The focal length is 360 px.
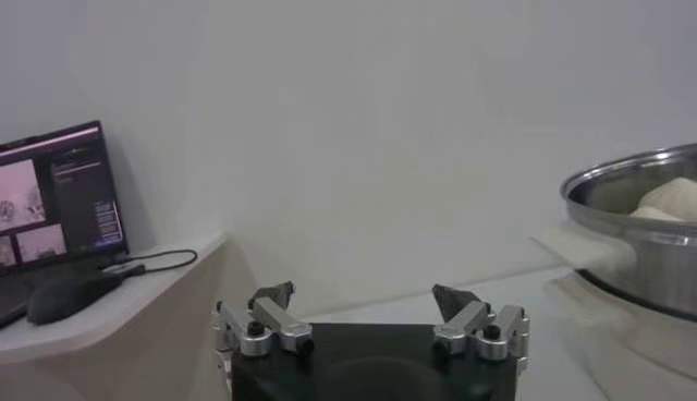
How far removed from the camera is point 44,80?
649mm

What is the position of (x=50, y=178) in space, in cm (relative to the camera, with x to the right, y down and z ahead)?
(-54.4, -4.3, 64.3)

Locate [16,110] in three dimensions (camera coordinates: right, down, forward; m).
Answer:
(-0.623, -0.171, 0.663)

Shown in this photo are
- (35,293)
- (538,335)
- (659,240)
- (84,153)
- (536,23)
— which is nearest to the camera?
(659,240)

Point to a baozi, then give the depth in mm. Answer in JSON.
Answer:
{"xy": [675, 198], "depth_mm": 380}

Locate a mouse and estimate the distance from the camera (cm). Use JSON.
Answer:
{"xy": [70, 294], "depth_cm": 41.5}

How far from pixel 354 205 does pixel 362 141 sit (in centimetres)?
11.7

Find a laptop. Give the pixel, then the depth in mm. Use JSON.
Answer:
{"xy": [54, 197], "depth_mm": 645}

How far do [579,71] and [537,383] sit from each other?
491 mm

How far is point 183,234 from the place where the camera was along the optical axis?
0.691m

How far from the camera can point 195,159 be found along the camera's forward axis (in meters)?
0.661

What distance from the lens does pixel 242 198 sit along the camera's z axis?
2.200 ft

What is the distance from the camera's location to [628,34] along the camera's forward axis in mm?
572

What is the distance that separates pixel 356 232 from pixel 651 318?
0.453 metres

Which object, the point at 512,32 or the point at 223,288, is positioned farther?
the point at 223,288

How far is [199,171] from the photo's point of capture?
66.5cm

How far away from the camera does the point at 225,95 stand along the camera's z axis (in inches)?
25.02

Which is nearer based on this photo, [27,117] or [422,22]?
[422,22]

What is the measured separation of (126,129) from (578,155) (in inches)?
32.06

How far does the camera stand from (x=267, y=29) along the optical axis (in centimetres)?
61.0
